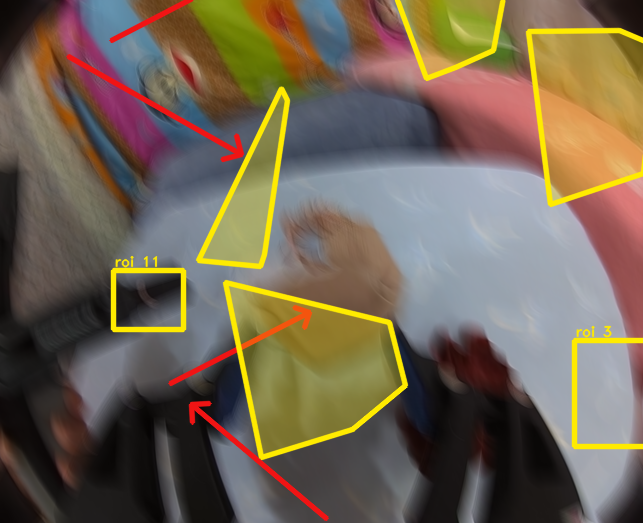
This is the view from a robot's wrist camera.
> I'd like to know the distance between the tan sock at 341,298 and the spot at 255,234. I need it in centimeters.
15.4 centimeters
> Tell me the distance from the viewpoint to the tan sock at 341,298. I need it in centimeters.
13.5 centimeters
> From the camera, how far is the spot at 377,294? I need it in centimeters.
14.5 centimeters
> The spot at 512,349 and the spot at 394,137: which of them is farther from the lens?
the spot at 394,137
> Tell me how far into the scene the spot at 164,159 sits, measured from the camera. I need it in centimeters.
58.3 centimeters
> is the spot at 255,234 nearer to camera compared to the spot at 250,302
no
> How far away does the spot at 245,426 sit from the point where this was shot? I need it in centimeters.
14.2 centimeters
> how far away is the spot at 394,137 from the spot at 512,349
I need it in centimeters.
48.2 centimeters
